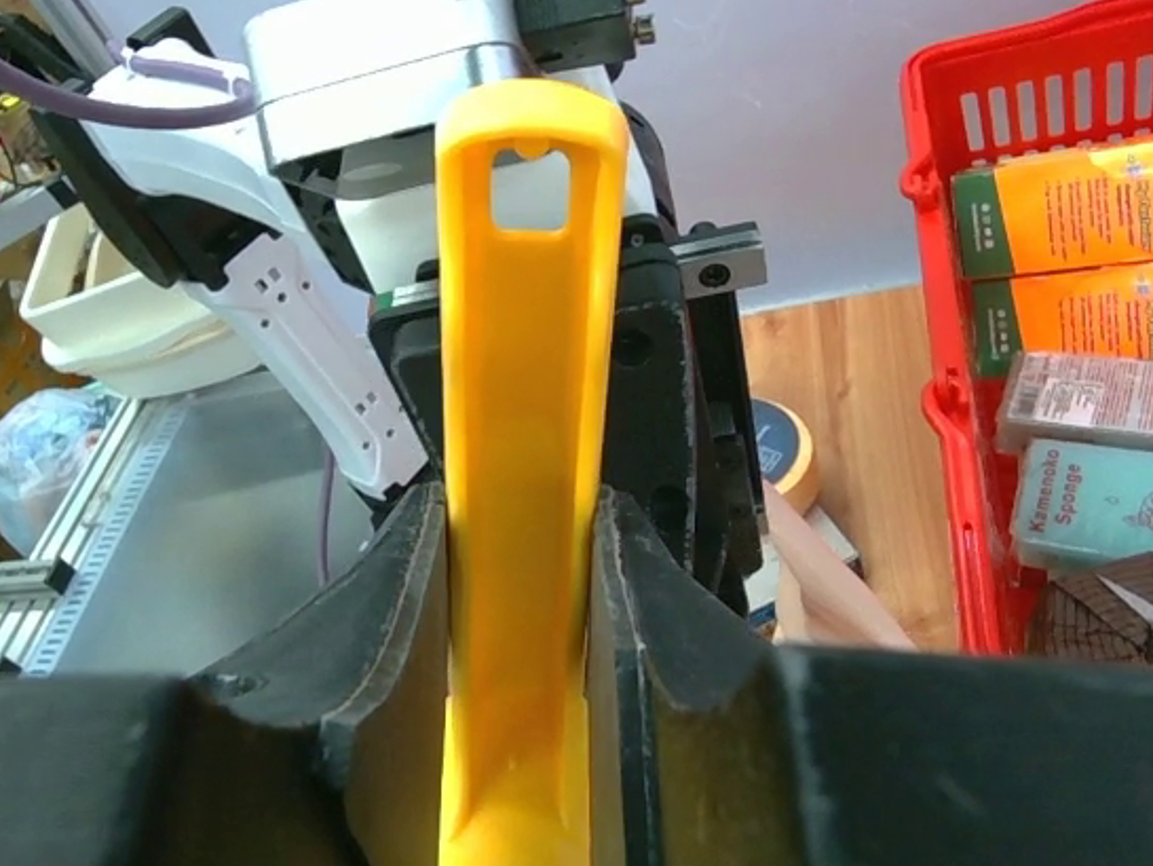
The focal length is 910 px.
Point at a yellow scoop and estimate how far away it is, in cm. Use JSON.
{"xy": [528, 275], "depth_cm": 11.1}
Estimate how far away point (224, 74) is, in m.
0.38
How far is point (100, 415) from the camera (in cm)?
154.9
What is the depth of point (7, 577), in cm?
92.9
